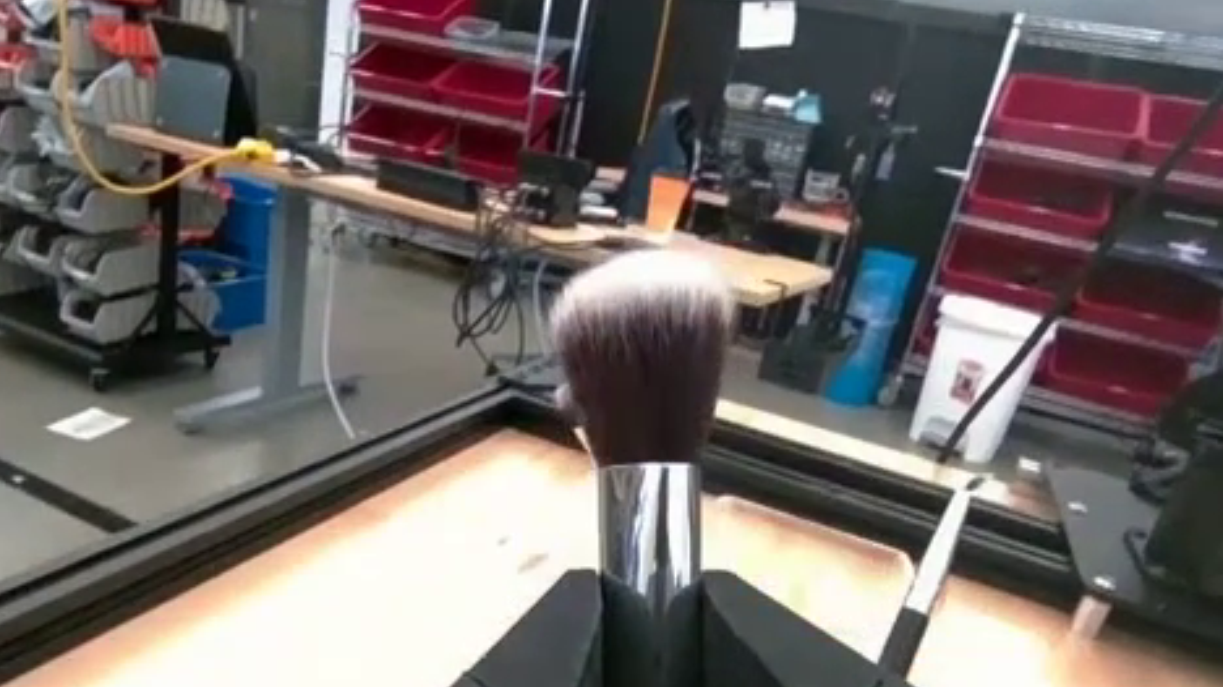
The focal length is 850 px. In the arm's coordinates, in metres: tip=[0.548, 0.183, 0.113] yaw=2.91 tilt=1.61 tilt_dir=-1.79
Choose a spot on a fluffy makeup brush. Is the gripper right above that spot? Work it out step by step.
Fluffy makeup brush: at (641, 487)
Where the gripper would land: (654, 614)
Gap right in the picture ≈ -0.006 m
Gap up in the picture ≈ -0.002 m
Picture right, in the arm's axes = (cos(yaw), sin(yaw)) = (cos(2.91), sin(2.91)) = (-0.973, 0.230)
Picture up, in the arm's axes = (-sin(yaw), cos(yaw)) = (-0.230, -0.973)
Move = gap right * picture right + gap up * picture up = -0.006 * (-0.973, 0.230) + (-0.002) * (-0.230, -0.973) = (0.006, 0.001) m
Goal = tip + move = (0.548, 0.183) + (0.006, 0.001) = (0.554, 0.184) m
Distance to move = sqrt(0.006^2 + 0.001^2) = 0.006 m
Lined up (within 0.02 m)? 0.006 < 0.02, so yes
